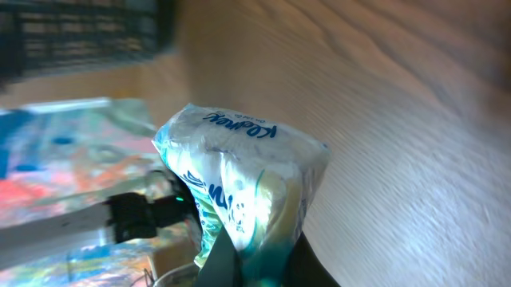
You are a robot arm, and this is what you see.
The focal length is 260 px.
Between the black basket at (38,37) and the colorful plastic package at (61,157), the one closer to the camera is the black basket.
